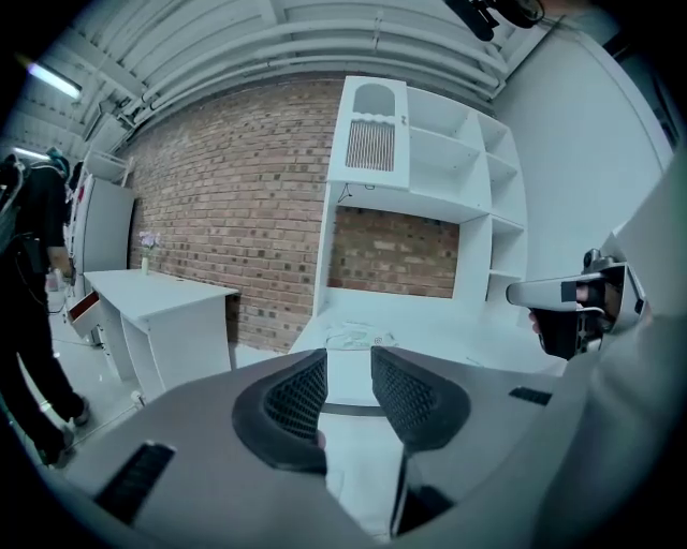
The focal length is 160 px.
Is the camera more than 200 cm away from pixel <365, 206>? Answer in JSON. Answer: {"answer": false}
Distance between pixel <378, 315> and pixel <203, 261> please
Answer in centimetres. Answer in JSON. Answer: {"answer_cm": 110.1}
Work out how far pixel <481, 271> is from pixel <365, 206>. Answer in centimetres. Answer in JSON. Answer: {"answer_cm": 61.7}
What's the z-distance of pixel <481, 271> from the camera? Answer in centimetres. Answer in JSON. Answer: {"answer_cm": 58.8}
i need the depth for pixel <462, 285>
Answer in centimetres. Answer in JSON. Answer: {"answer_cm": 71.8}
